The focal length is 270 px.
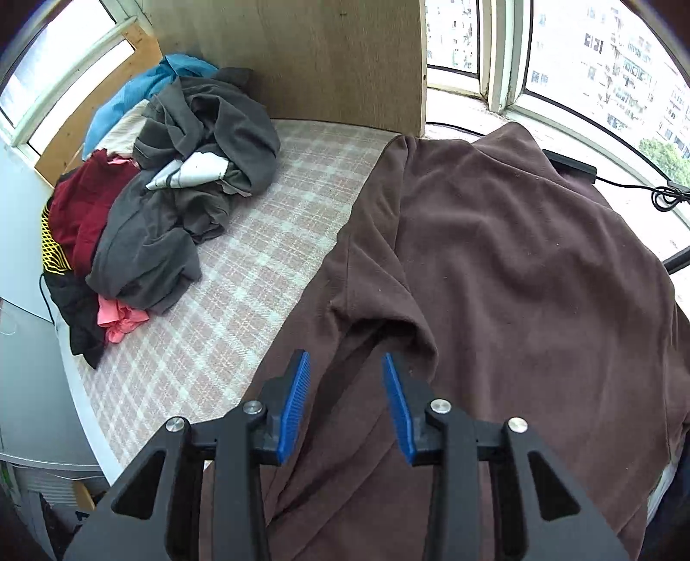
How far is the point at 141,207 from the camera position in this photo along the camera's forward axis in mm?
217

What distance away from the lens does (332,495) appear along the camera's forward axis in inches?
5.94

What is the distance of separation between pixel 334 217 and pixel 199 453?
0.218 meters

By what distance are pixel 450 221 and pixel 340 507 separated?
23.8cm

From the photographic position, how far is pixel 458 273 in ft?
0.606

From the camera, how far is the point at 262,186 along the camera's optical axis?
10.33 inches

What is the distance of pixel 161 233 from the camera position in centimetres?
23.3

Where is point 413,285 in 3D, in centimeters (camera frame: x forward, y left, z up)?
(19.2, -5.0, 0.2)

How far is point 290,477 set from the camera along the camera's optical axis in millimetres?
160

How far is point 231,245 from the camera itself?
0.264 m

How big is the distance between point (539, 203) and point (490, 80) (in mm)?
202

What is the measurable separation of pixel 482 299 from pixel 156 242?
29.6 cm

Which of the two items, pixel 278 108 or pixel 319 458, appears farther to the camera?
pixel 278 108

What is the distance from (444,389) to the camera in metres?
0.161

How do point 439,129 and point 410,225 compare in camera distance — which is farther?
point 439,129

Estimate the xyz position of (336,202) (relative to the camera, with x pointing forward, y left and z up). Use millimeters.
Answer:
(250, 9, 82)

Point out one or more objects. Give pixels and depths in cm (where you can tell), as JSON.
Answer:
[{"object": "wooden board", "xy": [301, 56]}, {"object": "folded-in sleeve", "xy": [388, 332], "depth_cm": 18.0}]

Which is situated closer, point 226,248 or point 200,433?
point 200,433
